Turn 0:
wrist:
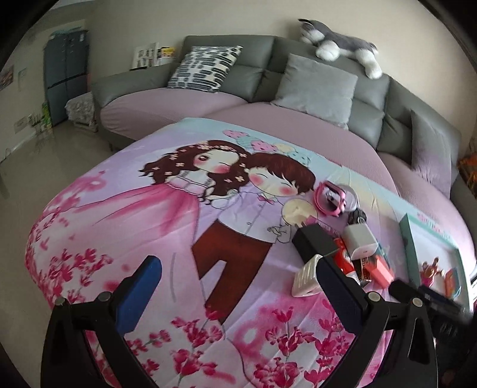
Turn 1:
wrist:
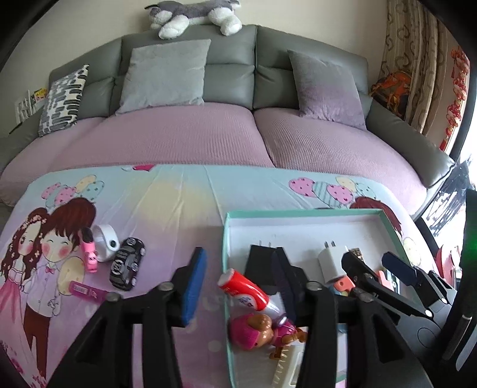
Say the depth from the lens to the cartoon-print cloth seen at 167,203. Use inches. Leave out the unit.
11.1
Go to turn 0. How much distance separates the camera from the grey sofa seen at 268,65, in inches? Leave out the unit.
36.5
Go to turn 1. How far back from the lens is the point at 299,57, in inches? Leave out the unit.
25.0
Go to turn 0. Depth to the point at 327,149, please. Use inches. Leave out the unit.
19.7
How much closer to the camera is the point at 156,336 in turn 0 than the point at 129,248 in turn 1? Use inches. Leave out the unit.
3.1
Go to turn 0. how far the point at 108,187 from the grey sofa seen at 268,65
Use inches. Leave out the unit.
46.9
